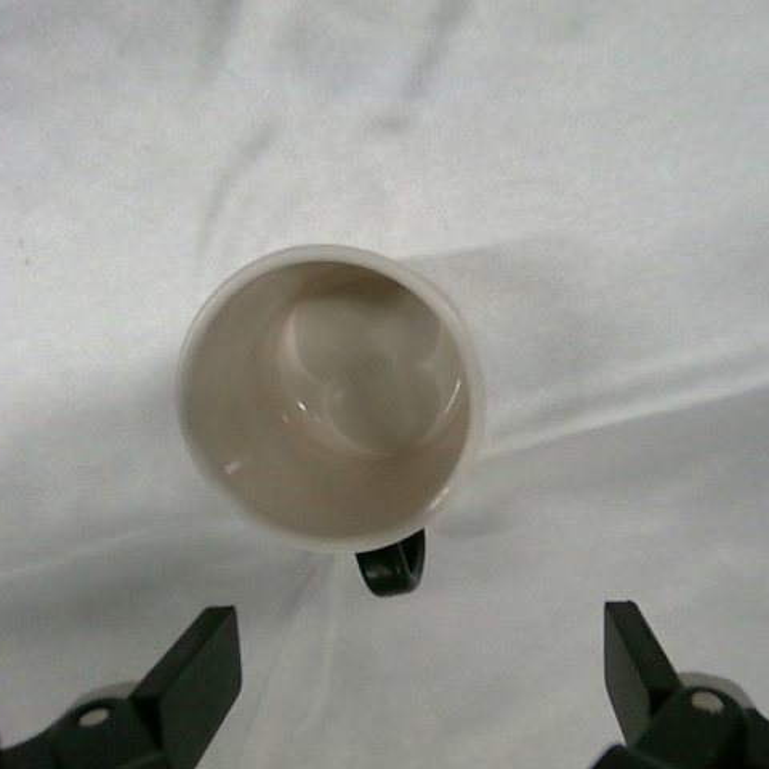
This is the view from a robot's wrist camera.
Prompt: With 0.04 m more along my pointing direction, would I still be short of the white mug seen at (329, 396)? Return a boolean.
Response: True

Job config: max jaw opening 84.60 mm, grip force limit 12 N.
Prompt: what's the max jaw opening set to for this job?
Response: It's set to 84.60 mm.

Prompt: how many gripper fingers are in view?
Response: Two gripper fingers are in view.

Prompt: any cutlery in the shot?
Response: No, none visible.

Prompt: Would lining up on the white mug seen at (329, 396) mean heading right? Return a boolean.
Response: False

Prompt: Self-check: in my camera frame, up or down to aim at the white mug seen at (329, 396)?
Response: That's a move up.

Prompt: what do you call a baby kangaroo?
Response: A baby kangaroo is called a joey.

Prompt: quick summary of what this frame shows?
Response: An empty off-white mug with a black handle, seen from above on a wrinkled pale cloth.

